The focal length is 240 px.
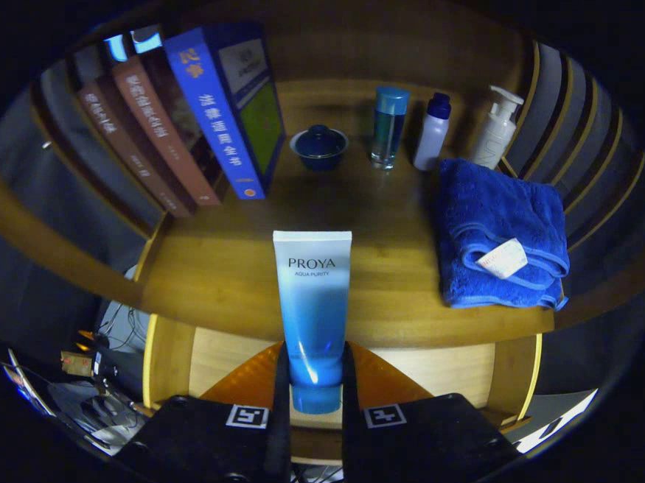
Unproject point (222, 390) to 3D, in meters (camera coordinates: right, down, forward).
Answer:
(-0.041, 0.071, 0.075)

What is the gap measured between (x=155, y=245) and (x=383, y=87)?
14.49 inches

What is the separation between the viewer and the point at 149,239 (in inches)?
10.45

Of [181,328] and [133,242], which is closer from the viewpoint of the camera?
[181,328]

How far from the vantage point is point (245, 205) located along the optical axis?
0.31 metres

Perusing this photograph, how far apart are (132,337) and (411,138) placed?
5.238ft

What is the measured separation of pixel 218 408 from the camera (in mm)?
58

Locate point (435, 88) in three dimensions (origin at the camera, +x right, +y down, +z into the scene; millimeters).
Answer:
(164, -256, 252)

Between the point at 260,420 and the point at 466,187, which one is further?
the point at 466,187

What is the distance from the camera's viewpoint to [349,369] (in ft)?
0.33

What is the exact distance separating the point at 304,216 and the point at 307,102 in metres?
0.21

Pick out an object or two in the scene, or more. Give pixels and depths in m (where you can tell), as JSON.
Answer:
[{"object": "open drawer", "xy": [430, 376], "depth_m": 0.257}, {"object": "clear bottle", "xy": [389, 127]}, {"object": "pump bottle", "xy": [495, 127], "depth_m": 0.213}, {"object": "white bottle", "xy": [433, 131], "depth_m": 0.250}, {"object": "worktop", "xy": [208, 270], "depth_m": 0.263}, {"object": "tube", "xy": [312, 300], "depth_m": 0.104}]

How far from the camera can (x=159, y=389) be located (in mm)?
208

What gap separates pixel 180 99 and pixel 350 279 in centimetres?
28.6

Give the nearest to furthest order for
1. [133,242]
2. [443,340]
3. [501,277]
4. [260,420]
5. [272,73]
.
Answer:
[260,420] < [501,277] < [443,340] < [272,73] < [133,242]

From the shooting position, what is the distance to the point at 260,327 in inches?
8.99

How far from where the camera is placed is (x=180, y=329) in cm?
28.7

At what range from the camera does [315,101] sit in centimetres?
30.9
